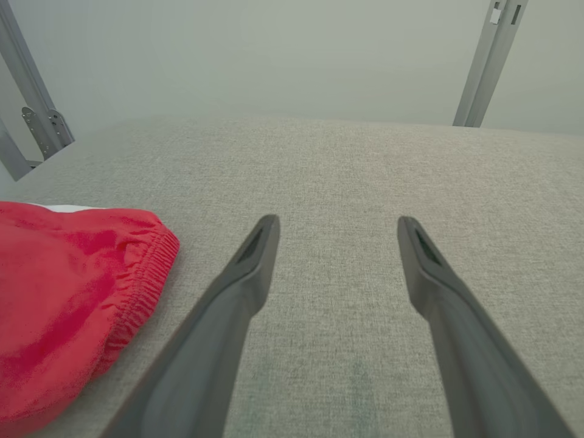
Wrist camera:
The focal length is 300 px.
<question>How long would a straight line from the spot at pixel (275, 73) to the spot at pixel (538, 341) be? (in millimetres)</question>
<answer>655 mm</answer>
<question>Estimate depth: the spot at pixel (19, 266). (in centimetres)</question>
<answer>16.9 cm</answer>
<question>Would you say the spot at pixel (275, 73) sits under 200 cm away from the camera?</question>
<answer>yes</answer>
